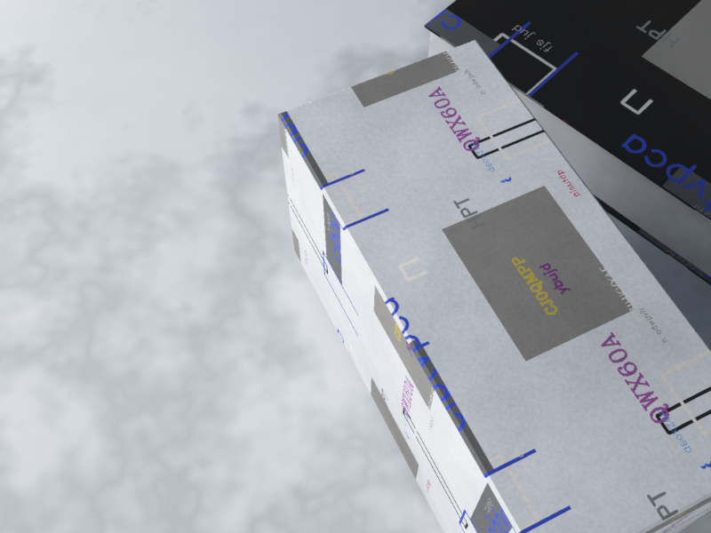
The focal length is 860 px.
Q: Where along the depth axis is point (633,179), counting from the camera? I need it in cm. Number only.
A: 28.8
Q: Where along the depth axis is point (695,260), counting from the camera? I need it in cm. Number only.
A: 29.1
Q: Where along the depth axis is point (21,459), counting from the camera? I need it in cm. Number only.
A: 26.2
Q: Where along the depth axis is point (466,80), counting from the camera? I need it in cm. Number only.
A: 23.9
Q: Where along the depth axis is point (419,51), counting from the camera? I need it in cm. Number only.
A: 34.4
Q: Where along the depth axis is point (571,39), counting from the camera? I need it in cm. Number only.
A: 30.8
